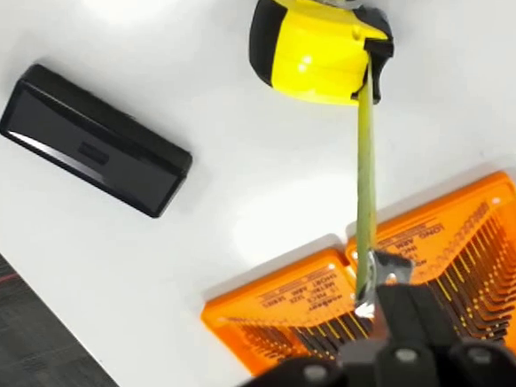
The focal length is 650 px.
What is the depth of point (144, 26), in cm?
41.2
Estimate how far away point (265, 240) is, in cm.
50.8
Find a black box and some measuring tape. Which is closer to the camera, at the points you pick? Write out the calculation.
Black box: at (94, 138), depth ≈ 43.2 cm
Measuring tape: at (319, 46), depth ≈ 33.3 cm
Compare the depths: 33.3 < 43.2
Closer: measuring tape
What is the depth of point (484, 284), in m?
0.502
